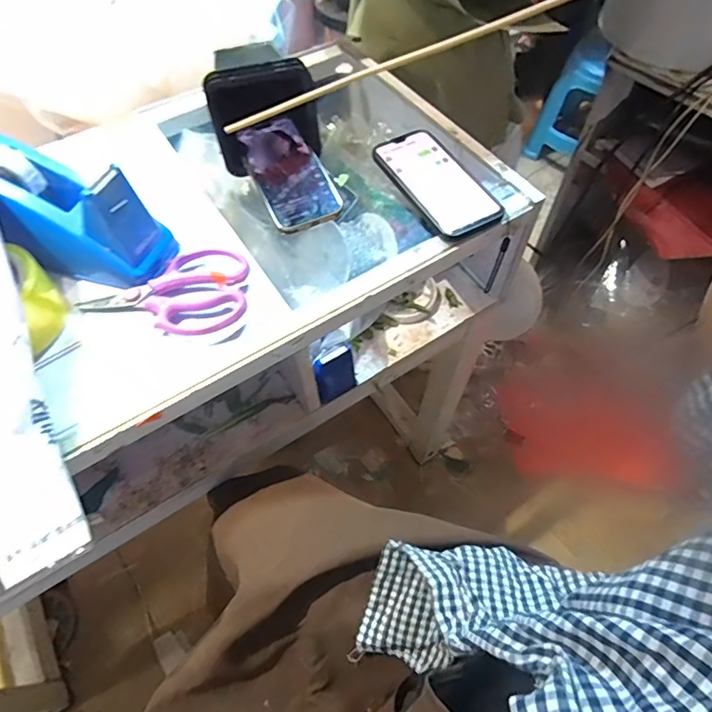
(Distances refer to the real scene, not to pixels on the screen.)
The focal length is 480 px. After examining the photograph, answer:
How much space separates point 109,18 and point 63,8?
0.069 meters

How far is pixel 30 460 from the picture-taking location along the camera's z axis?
13.63 inches

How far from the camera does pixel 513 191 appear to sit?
1.692 ft

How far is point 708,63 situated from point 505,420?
2.582 ft

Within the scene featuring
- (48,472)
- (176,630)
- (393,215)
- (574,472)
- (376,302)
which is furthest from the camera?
(574,472)

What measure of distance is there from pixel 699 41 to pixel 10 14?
3.583 ft

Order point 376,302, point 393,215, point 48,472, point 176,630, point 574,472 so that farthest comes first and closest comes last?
point 574,472 → point 176,630 → point 393,215 → point 376,302 → point 48,472

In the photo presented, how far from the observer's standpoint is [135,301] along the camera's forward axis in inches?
17.65

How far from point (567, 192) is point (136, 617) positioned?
123.0 centimetres

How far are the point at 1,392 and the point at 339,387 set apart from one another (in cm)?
32.1

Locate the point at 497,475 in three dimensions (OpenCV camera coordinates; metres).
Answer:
(0.336, 0.284, 1.138)

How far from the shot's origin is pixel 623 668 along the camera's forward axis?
199 millimetres

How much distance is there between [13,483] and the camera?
339 mm

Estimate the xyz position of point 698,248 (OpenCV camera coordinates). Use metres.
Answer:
(0.536, -0.168, 0.742)

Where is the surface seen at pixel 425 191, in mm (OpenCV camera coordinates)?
(74, -173, 504)

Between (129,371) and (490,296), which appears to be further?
(490,296)

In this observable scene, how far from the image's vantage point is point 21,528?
1.090 feet

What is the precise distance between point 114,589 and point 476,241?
102.4 cm

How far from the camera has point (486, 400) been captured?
3.988ft

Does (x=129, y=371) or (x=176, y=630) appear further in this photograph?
(x=176, y=630)

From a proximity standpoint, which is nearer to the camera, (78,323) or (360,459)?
(78,323)

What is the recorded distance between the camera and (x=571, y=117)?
171.6cm

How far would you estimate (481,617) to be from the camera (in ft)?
1.055
